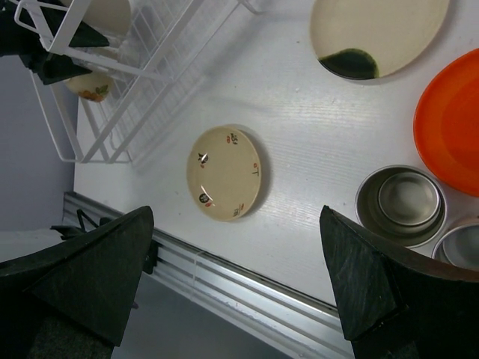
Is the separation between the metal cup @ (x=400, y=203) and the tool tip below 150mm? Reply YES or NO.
NO

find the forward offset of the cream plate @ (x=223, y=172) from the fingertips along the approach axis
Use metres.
0.235m more.

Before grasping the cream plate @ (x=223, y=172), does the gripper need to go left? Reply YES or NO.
YES

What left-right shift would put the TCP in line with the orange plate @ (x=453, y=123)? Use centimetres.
Close to 22.2cm to the right.

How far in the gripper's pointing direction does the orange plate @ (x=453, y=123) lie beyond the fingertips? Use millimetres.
About 160mm, forward only.

